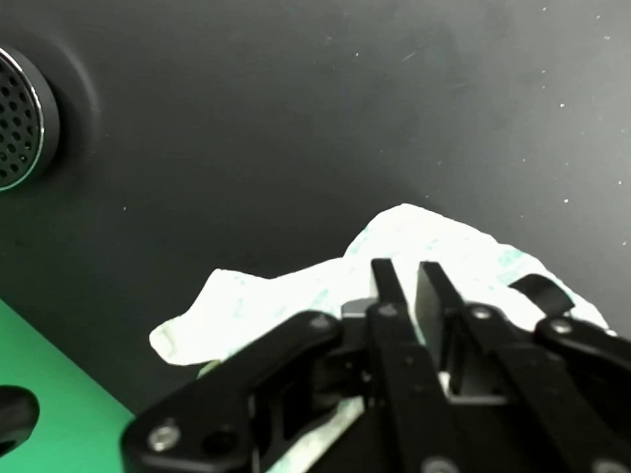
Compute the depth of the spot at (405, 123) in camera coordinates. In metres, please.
The camera is separated from the spot at (405, 123) by 0.289 metres.
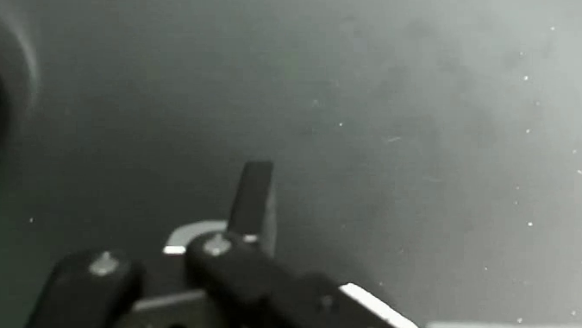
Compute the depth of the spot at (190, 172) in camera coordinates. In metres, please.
The camera is separated from the spot at (190, 172) by 0.359 metres.
